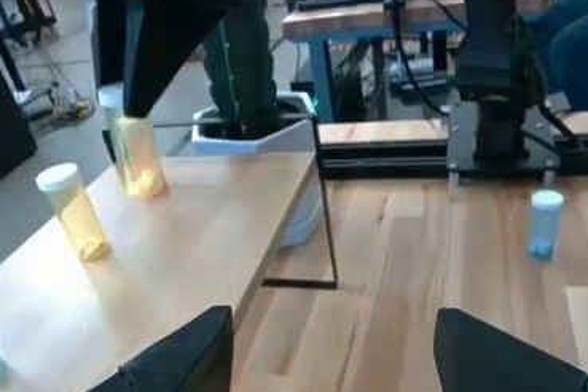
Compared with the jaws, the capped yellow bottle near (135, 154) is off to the left.
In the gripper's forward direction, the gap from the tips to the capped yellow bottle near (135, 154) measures 29.6 cm.
